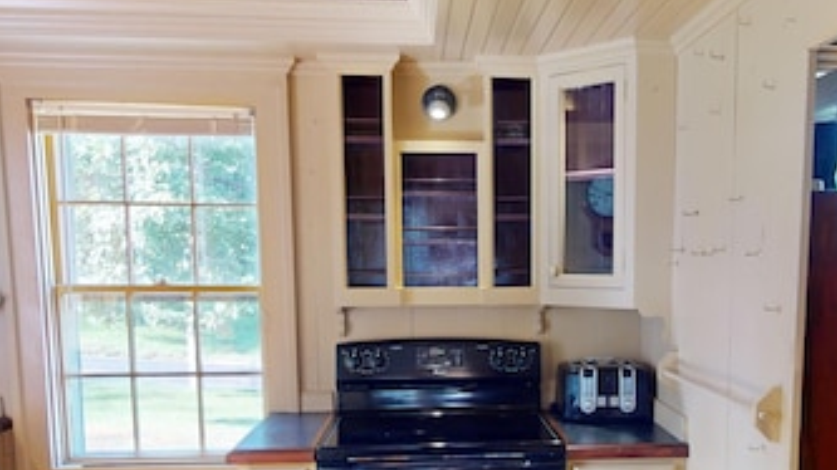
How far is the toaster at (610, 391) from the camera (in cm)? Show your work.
Endpoints: (557, 391), (656, 391)
True span ≈ 38.1 cm
Apparent span = 656 − 557 = 99 px
Focal length ≈ 750 px
Depth = focal length × true span ÷ apparent span = 750 × 38.1 ÷ 99 = 288.6 cm
